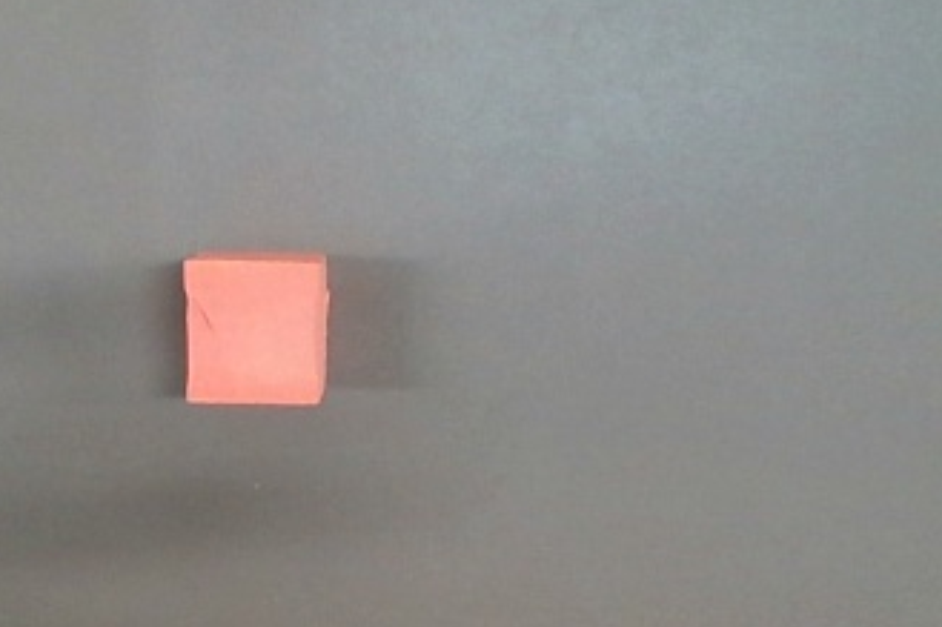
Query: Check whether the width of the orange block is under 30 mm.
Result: No.
